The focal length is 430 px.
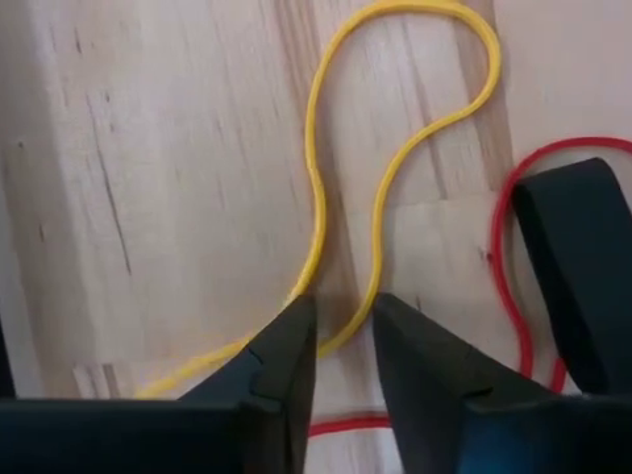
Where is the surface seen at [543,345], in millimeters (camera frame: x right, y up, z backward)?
(57, -27, -107)

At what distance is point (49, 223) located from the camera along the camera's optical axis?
0.11 meters

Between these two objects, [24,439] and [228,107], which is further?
[228,107]

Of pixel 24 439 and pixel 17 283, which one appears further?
pixel 17 283

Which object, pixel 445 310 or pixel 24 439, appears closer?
pixel 24 439

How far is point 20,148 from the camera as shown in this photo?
0.11 m

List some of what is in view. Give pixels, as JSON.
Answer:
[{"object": "thick black band", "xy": [599, 275]}, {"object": "thin red band", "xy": [498, 263]}, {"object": "yellow rubber band", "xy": [340, 157]}]

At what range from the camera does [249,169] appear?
10.7 cm

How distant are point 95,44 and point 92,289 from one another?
62 mm

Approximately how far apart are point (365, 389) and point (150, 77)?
0.10 meters

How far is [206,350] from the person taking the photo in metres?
0.11

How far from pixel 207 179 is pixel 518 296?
0.273 feet

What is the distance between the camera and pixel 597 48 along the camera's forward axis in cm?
10.2

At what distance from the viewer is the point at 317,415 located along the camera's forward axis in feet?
0.36

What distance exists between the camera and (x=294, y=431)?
6.2 cm

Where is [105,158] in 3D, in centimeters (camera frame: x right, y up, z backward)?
(-5.3, 2.0, -10.8)

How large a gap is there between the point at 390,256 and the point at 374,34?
0.05 meters

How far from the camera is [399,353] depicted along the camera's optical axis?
82mm
